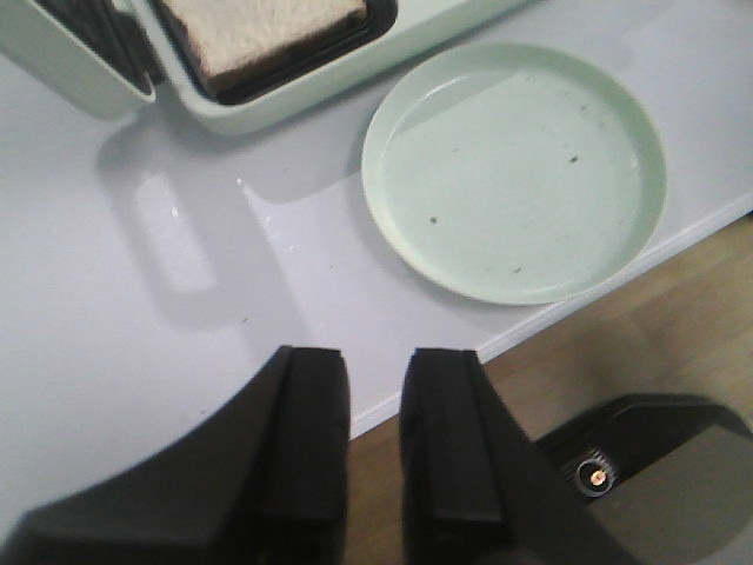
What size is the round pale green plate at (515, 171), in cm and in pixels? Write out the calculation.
Physical span ≈ 18.3 cm
Opposite edges: (362, 173), (665, 173)
Span in pixels = 665 - 362 = 303 px
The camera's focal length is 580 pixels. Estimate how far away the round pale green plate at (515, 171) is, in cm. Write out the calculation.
Depth = focal length · physical span / span in pixels = 580 · 18.3 / 303 = 35.0 cm
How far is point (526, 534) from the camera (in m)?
0.068
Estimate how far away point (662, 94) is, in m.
0.388
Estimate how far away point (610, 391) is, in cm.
108.1
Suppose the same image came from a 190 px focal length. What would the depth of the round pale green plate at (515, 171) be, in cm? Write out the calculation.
Depth = focal length · physical span / span in pixels = 190 · 18.3 / 303 = 11.5 cm
